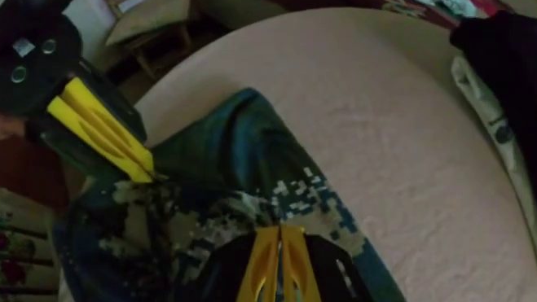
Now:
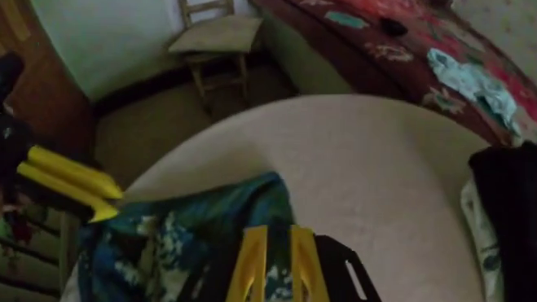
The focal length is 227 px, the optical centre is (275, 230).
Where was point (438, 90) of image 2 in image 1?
[394, 0]
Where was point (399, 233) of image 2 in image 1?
[403, 121]
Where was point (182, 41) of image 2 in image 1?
[117, 32]
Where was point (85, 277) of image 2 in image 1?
[72, 273]
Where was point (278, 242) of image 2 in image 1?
[276, 154]
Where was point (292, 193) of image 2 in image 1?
[276, 105]
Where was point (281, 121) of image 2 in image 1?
[241, 47]
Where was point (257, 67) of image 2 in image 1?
[201, 35]
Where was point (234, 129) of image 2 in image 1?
[193, 67]
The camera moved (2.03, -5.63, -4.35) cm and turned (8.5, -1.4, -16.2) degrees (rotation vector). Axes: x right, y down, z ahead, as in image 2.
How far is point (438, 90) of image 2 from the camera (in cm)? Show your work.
Same point in image 1: (394, 0)
Lens distortion: too large to triangulate
Depth ~ 54.8 cm
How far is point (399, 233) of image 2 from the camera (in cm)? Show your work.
Same point in image 1: (403, 121)
Lens distortion: too large to triangulate
Depth ~ 30.6 cm
